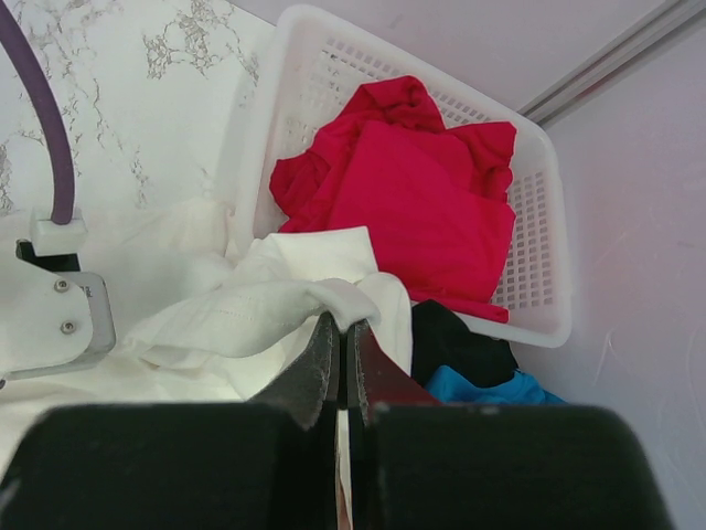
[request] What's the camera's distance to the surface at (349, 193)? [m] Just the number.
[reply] 0.428
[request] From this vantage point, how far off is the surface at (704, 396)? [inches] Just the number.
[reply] 12.4
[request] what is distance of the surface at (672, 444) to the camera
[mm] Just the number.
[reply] 325
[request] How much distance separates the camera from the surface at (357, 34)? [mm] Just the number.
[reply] 405
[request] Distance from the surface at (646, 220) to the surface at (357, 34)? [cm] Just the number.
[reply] 32.0
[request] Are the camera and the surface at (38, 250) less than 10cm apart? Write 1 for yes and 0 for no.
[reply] 0
